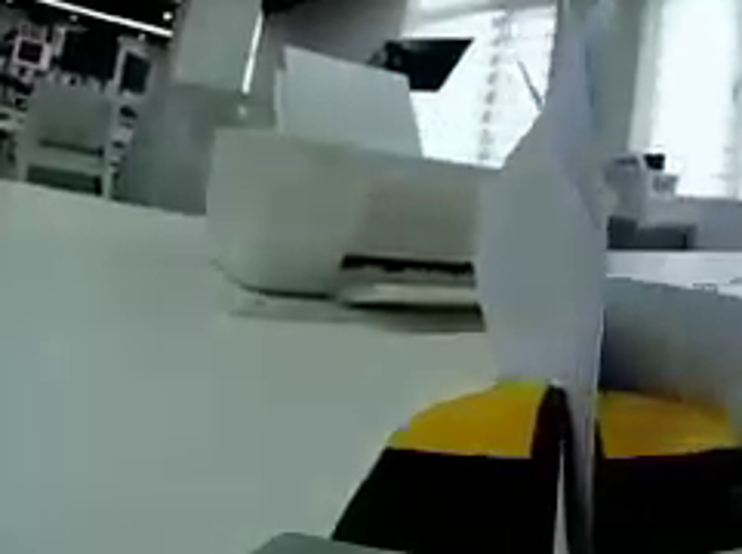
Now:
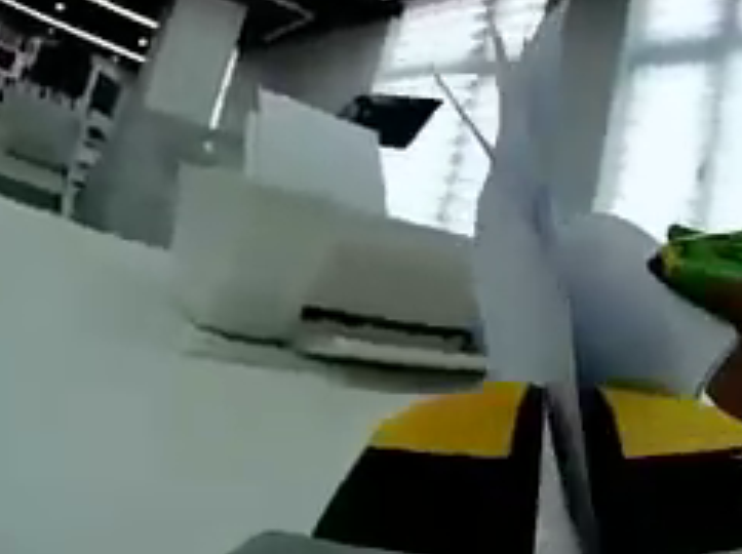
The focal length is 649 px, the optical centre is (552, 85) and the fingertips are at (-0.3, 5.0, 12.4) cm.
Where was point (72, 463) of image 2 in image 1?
[112, 440]
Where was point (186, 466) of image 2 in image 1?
[228, 431]
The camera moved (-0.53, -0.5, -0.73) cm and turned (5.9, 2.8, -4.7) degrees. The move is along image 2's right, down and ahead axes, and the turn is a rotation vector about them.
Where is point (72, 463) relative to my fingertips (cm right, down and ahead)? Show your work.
Match in image 1: (112, 440)
Lens distortion: too large to triangulate
Depth ≈ 17.4 cm
Right of the camera ≈ -19.5 cm
Down from the camera ≈ 15.3 cm
Offset = (right, down, depth) − fingertips = (-19.5, 15.3, 17.4) − (-0.3, 5.0, 12.4) = (-19.2, 10.3, 5.0) cm
Is that point where the fingertips would close? no
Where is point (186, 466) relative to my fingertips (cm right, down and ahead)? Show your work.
Match in image 1: (228, 431)
Lens distortion: too large to triangulate
Depth ≈ 22.2 cm
Right of the camera ≈ -16.6 cm
Down from the camera ≈ 17.3 cm
Offset = (right, down, depth) − fingertips = (-16.6, 17.3, 22.2) − (-0.3, 5.0, 12.4) = (-16.3, 12.3, 9.8) cm
Is that point where the fingertips would close? no
